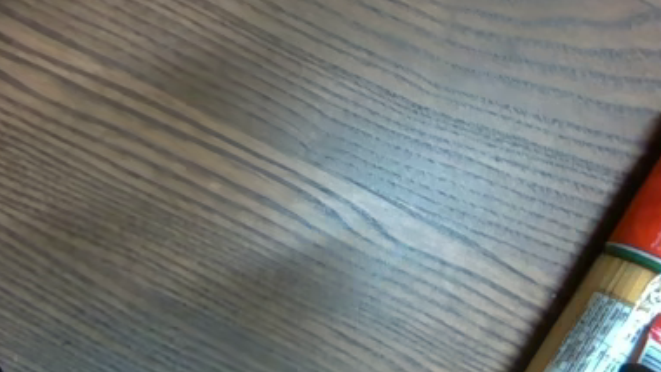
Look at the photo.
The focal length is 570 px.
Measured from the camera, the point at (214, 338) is 21.8 centimeters away.
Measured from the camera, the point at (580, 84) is 23.9 centimeters away.
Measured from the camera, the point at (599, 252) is 23.9 centimeters away.
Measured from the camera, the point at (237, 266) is 22.0 centimeters away.
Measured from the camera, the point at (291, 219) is 22.3 centimeters away.
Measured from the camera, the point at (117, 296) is 21.4 centimeters away.
